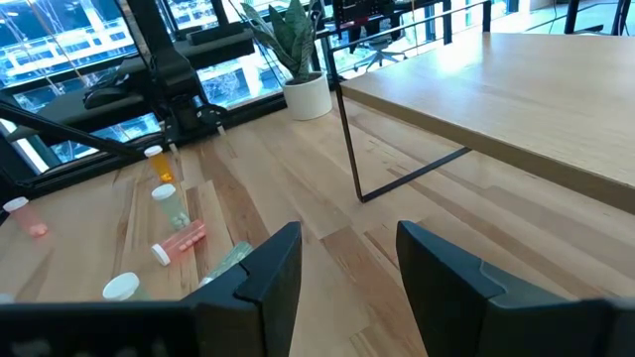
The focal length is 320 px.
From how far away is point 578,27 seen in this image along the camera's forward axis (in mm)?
3410

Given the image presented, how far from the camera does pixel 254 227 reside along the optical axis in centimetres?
39.5

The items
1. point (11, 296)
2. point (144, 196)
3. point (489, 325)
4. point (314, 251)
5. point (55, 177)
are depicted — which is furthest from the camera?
point (55, 177)

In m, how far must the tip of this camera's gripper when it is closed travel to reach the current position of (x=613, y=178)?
0.108

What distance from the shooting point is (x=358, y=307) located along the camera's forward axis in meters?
0.269

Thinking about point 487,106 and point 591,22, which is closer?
point 487,106

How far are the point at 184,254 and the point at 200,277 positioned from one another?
54mm

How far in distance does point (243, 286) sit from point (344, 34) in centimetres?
308.8

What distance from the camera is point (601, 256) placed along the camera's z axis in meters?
0.262

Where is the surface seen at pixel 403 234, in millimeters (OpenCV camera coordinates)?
(24, 17, 98)

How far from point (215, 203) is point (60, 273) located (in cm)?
20.6

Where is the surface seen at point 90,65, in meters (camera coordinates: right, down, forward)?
(-2.335, -1.143, 3.170)

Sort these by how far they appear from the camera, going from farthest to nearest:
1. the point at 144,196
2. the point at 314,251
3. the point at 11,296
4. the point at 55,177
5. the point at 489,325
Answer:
the point at 55,177, the point at 144,196, the point at 11,296, the point at 314,251, the point at 489,325

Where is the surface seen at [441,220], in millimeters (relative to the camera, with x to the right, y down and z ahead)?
(123, 43, 336)

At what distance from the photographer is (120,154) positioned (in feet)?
2.186

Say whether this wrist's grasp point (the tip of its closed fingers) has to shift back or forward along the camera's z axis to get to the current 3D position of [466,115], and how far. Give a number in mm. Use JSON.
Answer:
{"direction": "forward", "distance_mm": 92}

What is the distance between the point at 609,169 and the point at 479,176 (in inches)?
10.41

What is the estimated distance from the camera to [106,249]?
16.67 inches

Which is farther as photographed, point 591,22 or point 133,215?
point 591,22

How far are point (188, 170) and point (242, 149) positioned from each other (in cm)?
10.6

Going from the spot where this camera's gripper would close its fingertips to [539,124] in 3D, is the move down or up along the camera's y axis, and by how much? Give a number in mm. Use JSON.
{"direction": "up", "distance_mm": 49}

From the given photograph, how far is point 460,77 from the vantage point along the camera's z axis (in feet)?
0.867

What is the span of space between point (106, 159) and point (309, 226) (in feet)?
1.805

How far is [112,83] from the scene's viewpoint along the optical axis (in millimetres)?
1021

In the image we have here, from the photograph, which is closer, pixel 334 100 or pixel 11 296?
pixel 11 296

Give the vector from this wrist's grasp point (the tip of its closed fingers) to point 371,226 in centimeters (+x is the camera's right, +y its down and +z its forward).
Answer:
(4.1, 3.2, 24.2)

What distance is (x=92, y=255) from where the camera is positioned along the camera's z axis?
1.376 feet
